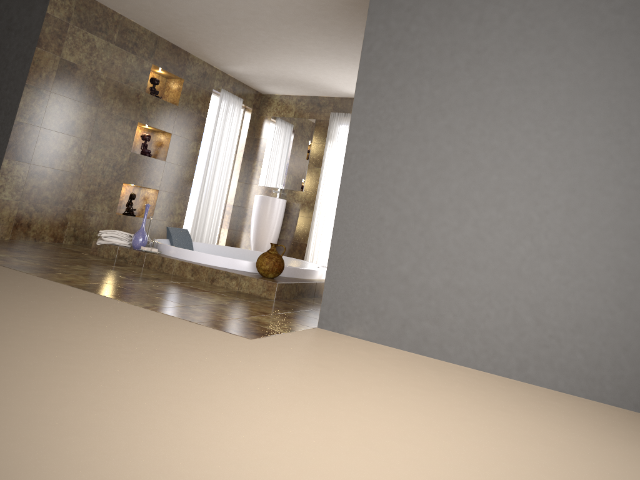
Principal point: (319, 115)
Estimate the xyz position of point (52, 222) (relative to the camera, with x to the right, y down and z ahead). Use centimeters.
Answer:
(-265, 106, 535)

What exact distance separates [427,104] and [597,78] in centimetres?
92

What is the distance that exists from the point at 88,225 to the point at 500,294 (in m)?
4.49

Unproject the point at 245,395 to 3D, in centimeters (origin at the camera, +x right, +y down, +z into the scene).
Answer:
(-24, 90, 175)

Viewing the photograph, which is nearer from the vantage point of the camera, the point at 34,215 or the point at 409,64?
the point at 409,64

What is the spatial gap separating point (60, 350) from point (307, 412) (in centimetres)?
89

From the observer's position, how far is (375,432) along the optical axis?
63.3 inches

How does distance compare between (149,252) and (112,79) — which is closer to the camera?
(149,252)

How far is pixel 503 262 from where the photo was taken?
2.85 metres

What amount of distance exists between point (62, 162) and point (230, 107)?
275cm

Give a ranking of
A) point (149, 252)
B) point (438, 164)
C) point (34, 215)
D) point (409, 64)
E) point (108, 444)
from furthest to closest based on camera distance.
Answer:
1. point (34, 215)
2. point (149, 252)
3. point (409, 64)
4. point (438, 164)
5. point (108, 444)

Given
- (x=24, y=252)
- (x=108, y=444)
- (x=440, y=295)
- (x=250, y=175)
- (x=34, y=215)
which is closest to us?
(x=108, y=444)

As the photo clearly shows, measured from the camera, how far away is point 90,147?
5710 millimetres

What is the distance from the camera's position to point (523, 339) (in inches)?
107

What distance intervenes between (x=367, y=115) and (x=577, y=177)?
1.24 meters

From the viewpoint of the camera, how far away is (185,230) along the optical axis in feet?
19.5

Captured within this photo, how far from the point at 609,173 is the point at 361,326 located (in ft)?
5.15

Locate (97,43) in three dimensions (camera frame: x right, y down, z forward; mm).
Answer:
(-2355, -764, 5709)

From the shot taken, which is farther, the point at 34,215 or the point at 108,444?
the point at 34,215

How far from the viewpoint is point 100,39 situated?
5747mm

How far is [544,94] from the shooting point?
9.77ft

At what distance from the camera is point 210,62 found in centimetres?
725

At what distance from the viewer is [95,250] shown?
4.93 meters
